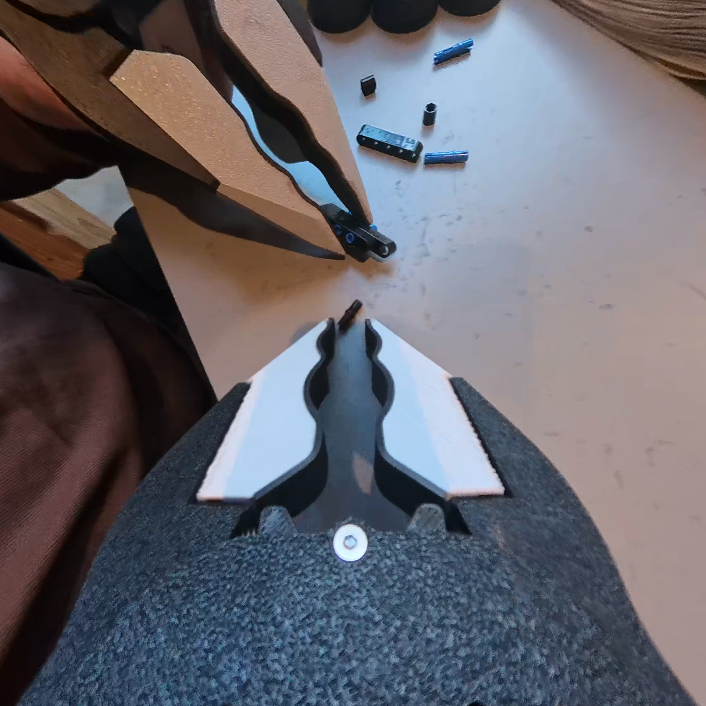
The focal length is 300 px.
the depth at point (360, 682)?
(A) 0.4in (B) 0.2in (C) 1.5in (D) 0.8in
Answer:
(C)
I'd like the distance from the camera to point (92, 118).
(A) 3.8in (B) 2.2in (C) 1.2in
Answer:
(A)
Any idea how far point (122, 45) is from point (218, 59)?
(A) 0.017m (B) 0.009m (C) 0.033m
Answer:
(C)
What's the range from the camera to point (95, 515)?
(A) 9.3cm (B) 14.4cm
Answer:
(B)
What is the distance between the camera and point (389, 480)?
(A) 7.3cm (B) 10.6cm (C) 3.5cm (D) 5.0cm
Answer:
(A)
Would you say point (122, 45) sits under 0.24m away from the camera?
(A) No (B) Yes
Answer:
(B)
